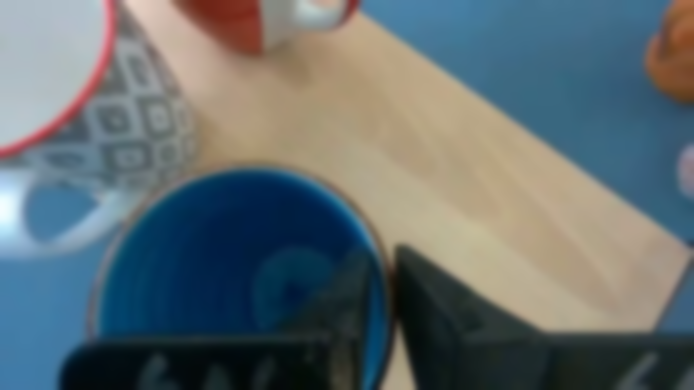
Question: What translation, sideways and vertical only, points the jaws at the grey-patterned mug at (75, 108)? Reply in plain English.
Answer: Needs 9.3 centimeters to the left and 4.5 centimeters up to point at the grey-patterned mug at (75, 108).

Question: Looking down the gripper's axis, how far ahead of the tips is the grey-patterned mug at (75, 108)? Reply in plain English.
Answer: 1.1 centimeters in the pointing direction.

